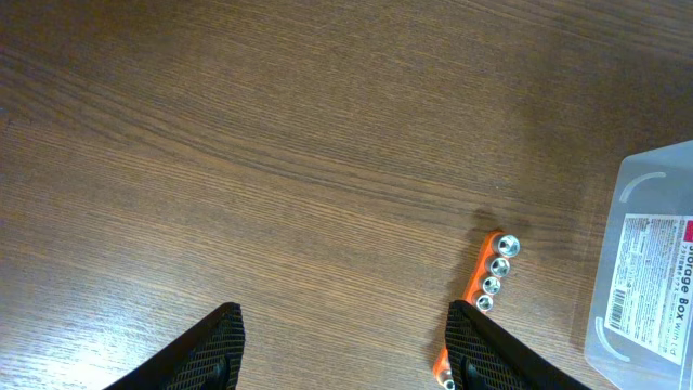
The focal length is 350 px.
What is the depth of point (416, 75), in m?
0.273
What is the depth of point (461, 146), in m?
0.271
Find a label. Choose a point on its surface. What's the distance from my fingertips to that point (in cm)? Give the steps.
Where the fingertips would meet: at (343, 320), depth: about 9.5 cm
Label: at (648, 307), depth: about 19.5 cm
Forward = object depth - fingertip depth = 19.5 - 9.5 = 10.0 cm
Right of the fingertips: about 17.0 cm
Down from the fingertips: about 2.9 cm
Straight-line distance = sqrt(forward^2 + right^2 + down^2) = sqrt(10.0^2 + 17.0^2 + 2.9^2) = 19.9 cm
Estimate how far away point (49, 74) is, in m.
0.274
